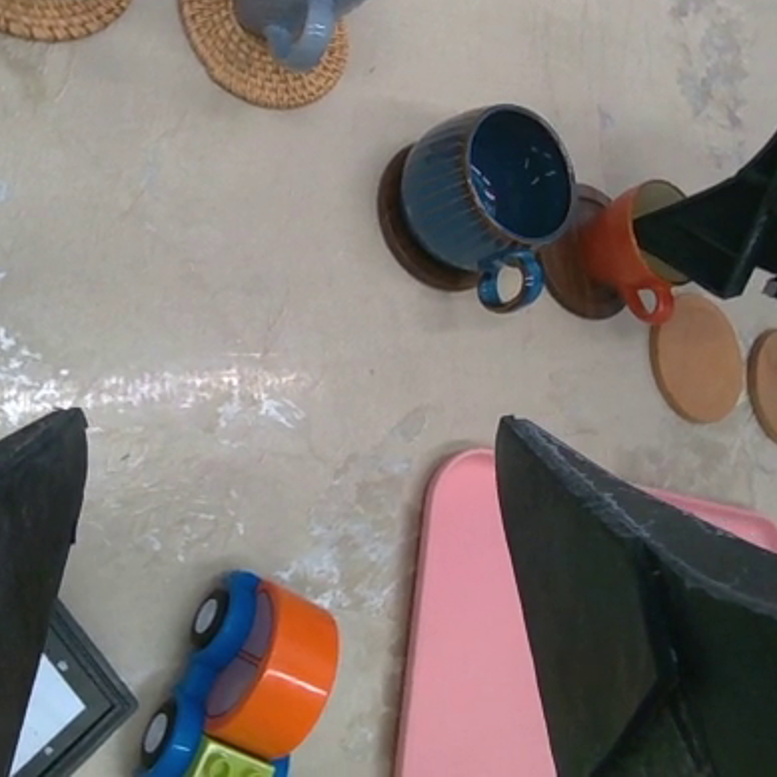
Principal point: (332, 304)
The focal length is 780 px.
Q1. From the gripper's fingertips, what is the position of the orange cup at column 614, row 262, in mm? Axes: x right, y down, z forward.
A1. 177, -49, 316

